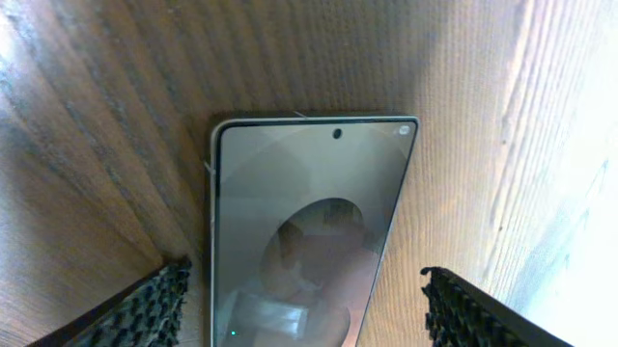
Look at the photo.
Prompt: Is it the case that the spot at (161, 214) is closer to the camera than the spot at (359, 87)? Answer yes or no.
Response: yes

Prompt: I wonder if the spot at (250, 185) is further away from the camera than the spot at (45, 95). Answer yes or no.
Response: yes

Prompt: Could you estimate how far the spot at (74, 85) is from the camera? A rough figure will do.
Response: approx. 64 millimeters

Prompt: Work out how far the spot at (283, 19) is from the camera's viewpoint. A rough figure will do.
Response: approx. 83 millimeters

